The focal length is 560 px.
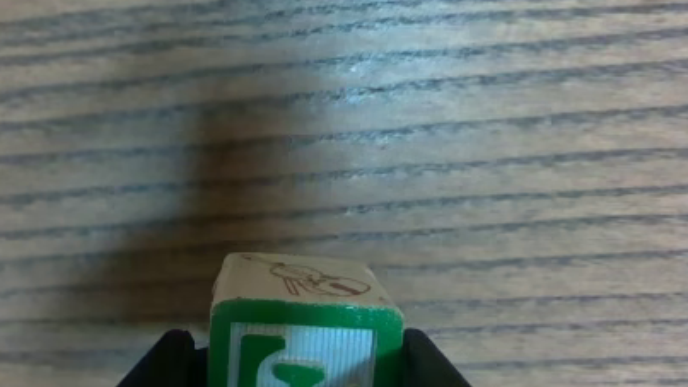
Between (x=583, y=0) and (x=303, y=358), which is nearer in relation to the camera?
(x=303, y=358)

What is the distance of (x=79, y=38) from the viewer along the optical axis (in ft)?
0.34

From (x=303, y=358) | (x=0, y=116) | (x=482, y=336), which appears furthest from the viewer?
(x=482, y=336)

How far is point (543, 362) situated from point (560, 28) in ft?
0.23

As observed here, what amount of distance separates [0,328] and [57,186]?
32 mm

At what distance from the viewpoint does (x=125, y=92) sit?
0.11 metres

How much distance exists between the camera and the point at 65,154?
0.349 feet

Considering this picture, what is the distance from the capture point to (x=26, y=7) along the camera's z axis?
0.334 ft

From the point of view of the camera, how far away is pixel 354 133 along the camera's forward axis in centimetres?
11.4

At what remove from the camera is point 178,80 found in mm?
108

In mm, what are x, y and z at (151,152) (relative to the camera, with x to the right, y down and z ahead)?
(-39, -8, 109)

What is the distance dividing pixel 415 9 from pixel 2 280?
10.1 centimetres

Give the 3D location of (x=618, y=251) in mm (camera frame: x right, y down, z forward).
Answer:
(58, 12, 126)

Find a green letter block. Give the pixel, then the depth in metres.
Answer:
(304,369), 0.081 metres

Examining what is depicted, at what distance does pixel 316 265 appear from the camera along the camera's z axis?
0.11 metres

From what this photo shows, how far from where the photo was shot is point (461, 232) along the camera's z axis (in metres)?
0.12

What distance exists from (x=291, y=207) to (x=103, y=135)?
0.04m
